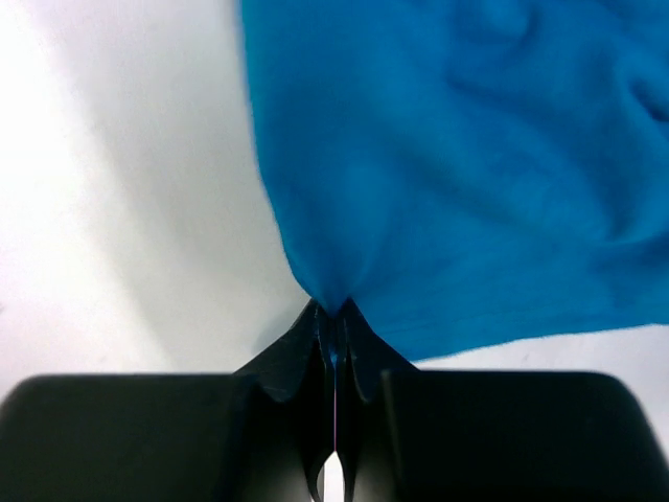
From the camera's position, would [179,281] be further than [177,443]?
Yes

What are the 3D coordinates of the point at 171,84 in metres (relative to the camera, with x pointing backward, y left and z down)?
(-0.109, 0.042, -0.044)

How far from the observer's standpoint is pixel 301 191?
0.407 ft

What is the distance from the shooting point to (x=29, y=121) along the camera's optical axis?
0.373 ft

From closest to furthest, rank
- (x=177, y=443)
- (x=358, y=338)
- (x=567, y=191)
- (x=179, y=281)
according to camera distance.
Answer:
(x=177, y=443), (x=358, y=338), (x=567, y=191), (x=179, y=281)

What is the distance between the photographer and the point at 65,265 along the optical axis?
14.6cm

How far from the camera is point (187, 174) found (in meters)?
0.125

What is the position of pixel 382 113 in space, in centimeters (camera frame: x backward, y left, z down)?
(-10.9, -1.4, -3.6)

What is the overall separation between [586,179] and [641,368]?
0.131 metres

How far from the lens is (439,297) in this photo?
14.7 centimetres

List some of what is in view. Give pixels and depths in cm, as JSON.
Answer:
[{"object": "t-shirt", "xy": [470, 157], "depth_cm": 11.4}]

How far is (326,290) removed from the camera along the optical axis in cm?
14.2

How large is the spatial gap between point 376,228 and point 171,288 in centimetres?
8.1

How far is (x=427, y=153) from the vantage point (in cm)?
11.5

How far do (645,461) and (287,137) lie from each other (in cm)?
10.3

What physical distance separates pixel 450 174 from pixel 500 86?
0.026m

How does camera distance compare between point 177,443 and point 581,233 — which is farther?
point 581,233

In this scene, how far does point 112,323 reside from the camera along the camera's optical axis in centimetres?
16.5
